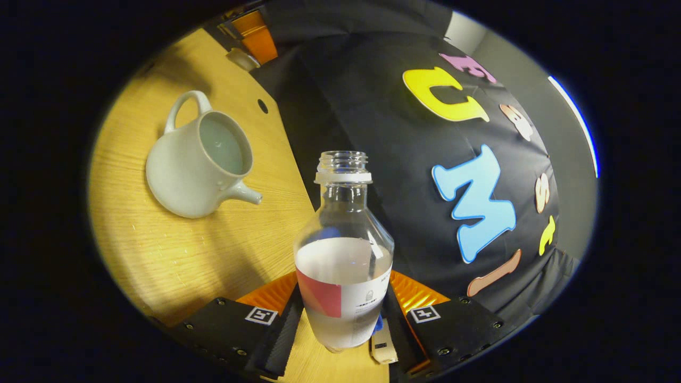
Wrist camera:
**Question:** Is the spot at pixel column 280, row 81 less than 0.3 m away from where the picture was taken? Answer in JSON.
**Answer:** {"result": false}

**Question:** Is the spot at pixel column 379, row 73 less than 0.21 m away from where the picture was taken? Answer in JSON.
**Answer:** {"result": false}

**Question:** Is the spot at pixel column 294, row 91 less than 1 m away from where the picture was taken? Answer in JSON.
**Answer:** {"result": true}

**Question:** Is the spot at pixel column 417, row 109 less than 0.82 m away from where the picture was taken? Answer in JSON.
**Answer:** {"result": true}

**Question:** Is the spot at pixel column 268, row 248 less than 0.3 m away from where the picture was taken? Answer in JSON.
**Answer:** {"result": true}

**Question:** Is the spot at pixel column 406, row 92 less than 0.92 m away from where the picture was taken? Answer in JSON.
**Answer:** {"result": true}

